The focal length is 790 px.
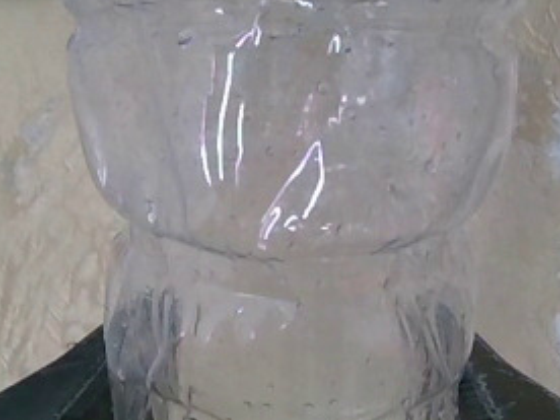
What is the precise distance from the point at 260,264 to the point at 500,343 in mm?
197

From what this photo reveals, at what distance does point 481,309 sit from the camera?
264 mm

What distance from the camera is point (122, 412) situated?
0.349 ft

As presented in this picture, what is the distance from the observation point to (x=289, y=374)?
84 mm

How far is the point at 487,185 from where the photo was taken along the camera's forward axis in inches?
10.44

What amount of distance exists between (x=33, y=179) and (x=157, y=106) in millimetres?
266

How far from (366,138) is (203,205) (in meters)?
0.02

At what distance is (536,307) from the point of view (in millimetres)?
258

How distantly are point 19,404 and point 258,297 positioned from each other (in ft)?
0.11

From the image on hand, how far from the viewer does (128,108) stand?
8.5 centimetres

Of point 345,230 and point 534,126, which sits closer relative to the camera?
point 345,230

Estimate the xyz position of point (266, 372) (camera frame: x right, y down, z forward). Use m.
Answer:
(-0.001, 0.017, 0.084)

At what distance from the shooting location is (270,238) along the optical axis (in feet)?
0.27

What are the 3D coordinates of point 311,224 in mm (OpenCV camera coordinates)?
(3, 1, 81)

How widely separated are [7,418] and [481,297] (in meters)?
0.20

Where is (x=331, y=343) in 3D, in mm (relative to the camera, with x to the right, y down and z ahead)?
(6, 14, 84)

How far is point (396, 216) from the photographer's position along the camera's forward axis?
0.08 m

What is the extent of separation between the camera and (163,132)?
0.273 feet

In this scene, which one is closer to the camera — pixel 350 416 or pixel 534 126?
pixel 350 416
